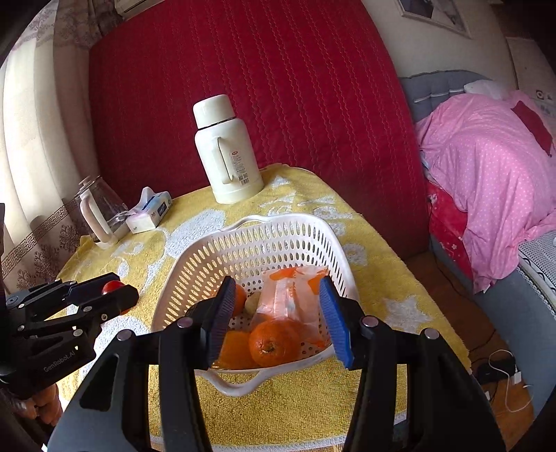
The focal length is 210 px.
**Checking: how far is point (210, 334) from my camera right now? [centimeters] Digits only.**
7.4

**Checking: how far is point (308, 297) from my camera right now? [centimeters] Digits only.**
17.1

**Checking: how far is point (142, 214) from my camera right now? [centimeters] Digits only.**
45.7

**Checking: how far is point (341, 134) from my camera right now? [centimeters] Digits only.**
88.9

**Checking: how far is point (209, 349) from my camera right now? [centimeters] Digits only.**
7.0

